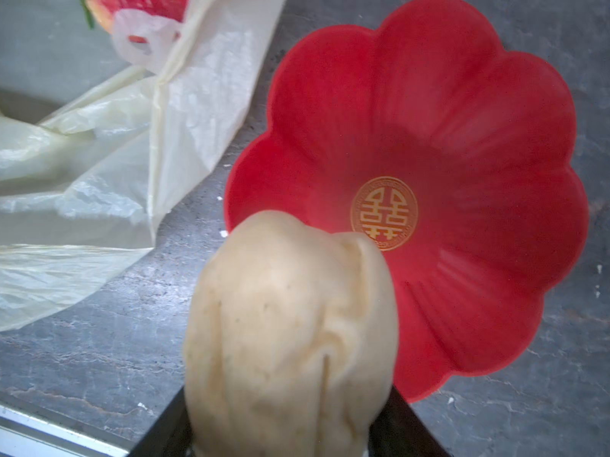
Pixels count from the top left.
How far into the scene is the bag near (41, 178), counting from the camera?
16.8 centimeters
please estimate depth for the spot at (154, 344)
21.4 centimeters
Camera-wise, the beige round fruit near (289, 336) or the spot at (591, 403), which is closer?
The beige round fruit near (289, 336)
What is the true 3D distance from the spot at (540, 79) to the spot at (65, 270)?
32.4 centimeters
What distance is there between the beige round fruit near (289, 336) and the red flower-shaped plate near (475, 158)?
23.0 centimeters
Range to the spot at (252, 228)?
7.5 centimeters
